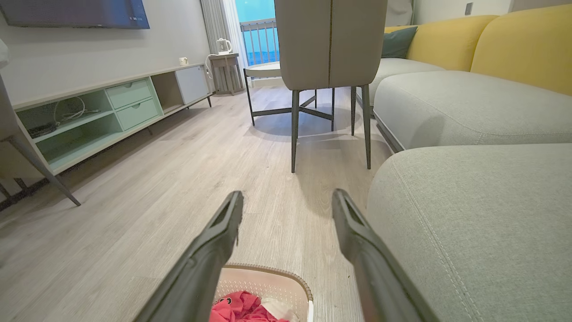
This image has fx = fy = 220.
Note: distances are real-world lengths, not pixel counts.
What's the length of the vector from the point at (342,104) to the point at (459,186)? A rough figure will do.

184 cm

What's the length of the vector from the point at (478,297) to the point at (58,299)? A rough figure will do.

104 cm

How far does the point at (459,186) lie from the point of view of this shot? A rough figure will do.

35 cm

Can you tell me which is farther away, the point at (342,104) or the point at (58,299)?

the point at (342,104)

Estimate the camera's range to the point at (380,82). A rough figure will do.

154 cm

